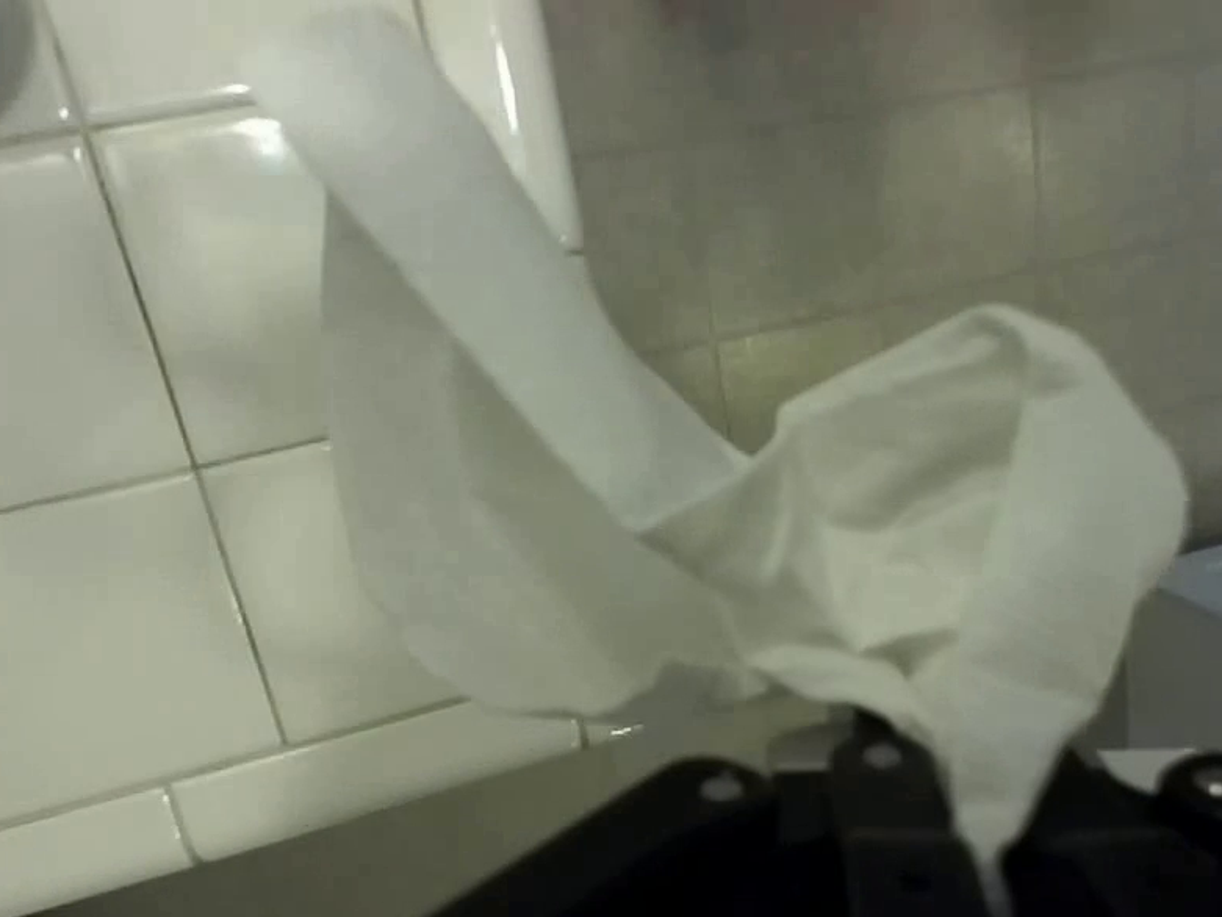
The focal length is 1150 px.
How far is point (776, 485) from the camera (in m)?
0.158
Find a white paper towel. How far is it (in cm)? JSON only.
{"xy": [903, 565], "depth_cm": 15.8}
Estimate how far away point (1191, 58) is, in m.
1.454
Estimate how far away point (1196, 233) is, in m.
1.526
